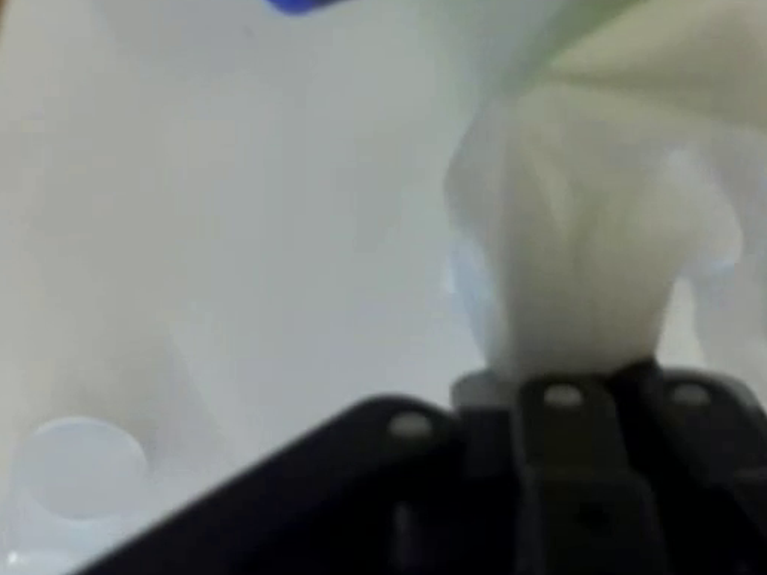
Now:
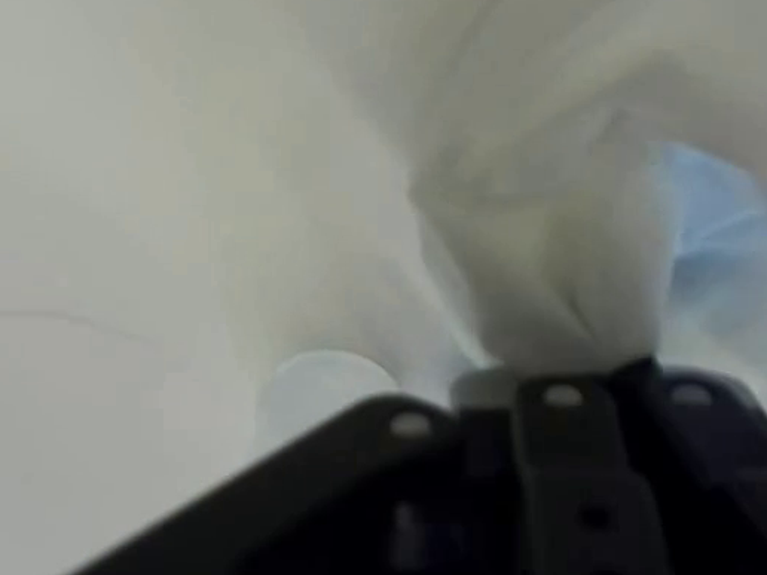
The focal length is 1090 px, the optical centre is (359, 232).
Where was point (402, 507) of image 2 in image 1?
on the gripper
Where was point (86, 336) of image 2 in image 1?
out of view
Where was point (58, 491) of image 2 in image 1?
out of view
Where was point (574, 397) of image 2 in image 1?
on the gripper
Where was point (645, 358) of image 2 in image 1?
on the gripper
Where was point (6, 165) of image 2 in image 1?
out of view
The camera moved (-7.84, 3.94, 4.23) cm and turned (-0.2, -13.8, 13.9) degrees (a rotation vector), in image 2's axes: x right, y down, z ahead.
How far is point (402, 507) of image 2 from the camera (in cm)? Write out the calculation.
Match in image 1: it moves with the camera, so can't triangulate
Depth: about 11.4 cm
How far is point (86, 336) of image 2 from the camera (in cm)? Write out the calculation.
Match in image 1: out of view, so can't triangulate
Depth: about 18.5 cm
